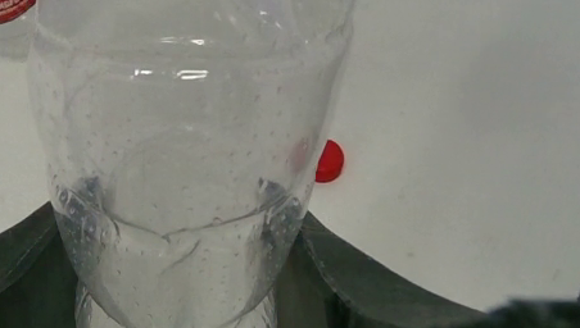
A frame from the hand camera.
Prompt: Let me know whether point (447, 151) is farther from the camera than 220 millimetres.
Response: Yep

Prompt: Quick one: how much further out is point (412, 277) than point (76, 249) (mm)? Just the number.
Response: 258

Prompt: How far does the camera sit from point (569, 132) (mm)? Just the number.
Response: 452

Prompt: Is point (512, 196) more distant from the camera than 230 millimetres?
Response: Yep

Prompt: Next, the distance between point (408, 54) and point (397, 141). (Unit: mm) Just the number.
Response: 95

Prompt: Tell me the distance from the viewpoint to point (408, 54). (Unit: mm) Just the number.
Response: 481

